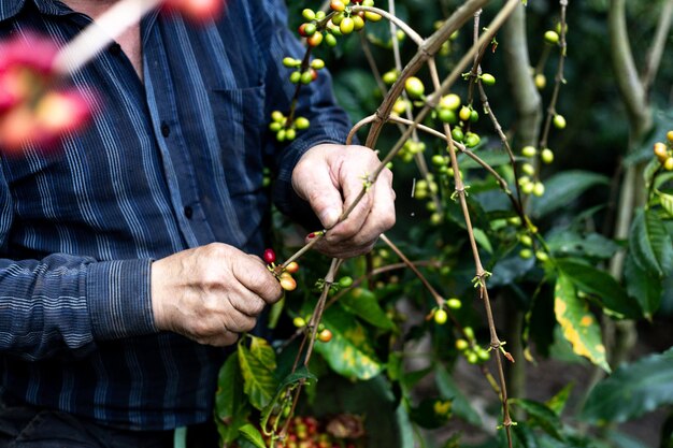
distance the shirt cuff seen at column 119, row 299 to the shirt pocket seen at column 241, row 136: 0.29 m
the shirt cuff seen at column 119, row 299 measured width: 0.07 m
the shirt cuff seen at column 119, row 299 distance to camera: 1.18 m
the green leaf seen at column 578, row 322 z-depth: 1.32 m
